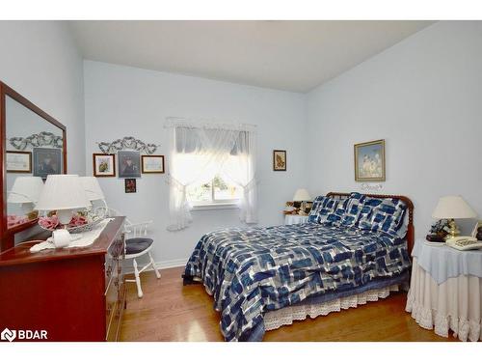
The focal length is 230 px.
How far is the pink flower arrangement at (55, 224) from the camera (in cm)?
135.1
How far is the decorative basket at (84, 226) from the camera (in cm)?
154.4
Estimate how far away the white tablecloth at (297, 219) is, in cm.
377.8
